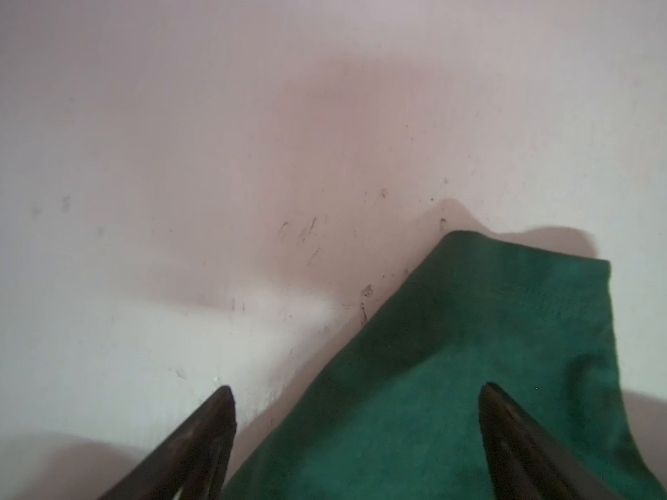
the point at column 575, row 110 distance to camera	11cm
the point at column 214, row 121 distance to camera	12cm
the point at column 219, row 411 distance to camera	9cm
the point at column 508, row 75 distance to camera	11cm
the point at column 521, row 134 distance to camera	11cm
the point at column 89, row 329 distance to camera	14cm
